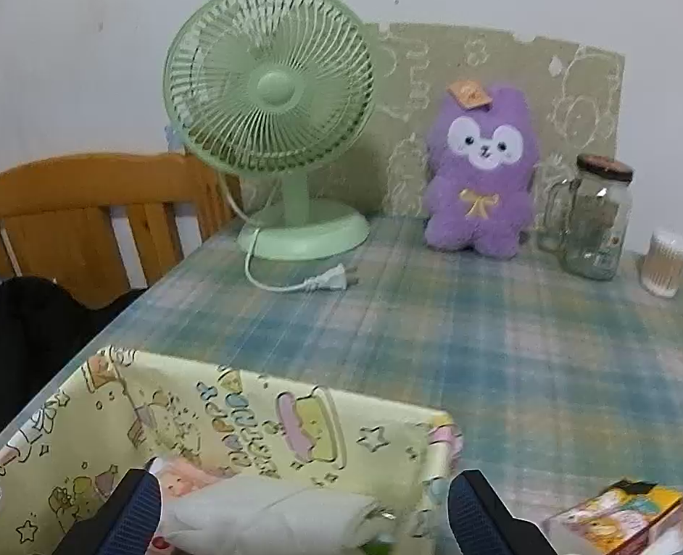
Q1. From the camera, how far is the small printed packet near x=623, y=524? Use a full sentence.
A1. In this image, the depth of the small printed packet near x=623, y=524 is roughly 6.9in.

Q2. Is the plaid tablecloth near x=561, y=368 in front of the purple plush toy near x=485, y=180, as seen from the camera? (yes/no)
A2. Yes

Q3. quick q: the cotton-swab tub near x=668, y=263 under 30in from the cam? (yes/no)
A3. Yes

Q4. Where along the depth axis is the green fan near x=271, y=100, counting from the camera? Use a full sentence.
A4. The estimated depth of the green fan near x=271, y=100 from the camera is 16.0in.

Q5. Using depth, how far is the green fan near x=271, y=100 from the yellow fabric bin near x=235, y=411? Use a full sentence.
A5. Going straight from the green fan near x=271, y=100 to the yellow fabric bin near x=235, y=411 covers 12.2in.

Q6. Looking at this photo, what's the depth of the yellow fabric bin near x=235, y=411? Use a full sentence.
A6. From the lens, the yellow fabric bin near x=235, y=411 is about 8.4in away.

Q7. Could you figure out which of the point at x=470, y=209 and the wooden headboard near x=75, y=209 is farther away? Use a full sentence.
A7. Measured from the camera, the farther of the point at x=470, y=209 and the wooden headboard near x=75, y=209 is the wooden headboard near x=75, y=209.

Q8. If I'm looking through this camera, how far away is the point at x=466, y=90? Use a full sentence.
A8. Seen from the camera, the point at x=466, y=90 lies at a depth of 20.5in.

